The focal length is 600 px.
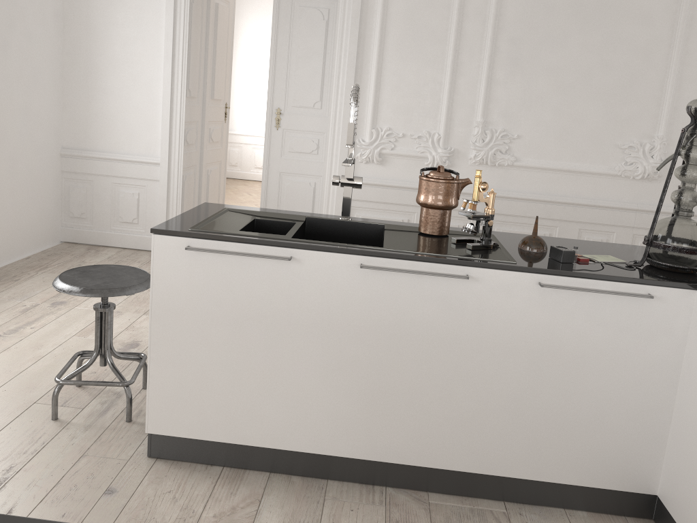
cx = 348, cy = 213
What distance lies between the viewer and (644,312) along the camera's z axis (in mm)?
2048

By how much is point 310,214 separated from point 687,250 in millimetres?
1472

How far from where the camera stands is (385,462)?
2.21 meters

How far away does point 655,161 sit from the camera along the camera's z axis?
187 inches

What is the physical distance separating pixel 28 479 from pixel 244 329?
2.94 feet

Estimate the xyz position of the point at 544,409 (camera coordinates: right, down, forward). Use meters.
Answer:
(0.70, 0.69, 2.13)

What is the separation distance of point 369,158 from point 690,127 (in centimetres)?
302

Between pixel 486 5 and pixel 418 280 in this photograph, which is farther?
pixel 486 5

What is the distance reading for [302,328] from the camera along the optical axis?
7.03 feet

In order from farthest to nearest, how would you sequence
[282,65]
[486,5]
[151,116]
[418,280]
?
[282,65] > [151,116] > [486,5] > [418,280]

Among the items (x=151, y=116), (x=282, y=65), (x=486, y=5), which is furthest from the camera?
(x=282, y=65)

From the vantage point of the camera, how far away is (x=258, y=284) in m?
2.13

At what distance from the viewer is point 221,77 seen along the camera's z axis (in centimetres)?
582

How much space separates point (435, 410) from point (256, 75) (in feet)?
28.5

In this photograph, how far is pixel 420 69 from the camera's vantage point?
481 centimetres

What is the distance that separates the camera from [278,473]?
2.25 meters

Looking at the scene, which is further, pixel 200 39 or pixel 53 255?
pixel 200 39

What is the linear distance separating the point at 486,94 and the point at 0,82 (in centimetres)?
359

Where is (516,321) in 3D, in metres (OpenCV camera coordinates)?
(0.58, 0.38, 2.09)

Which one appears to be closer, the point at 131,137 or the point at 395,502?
the point at 395,502

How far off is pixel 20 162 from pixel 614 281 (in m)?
4.26

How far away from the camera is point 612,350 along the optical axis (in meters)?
2.08

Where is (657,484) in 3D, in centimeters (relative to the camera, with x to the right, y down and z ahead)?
(110, 97, 215)
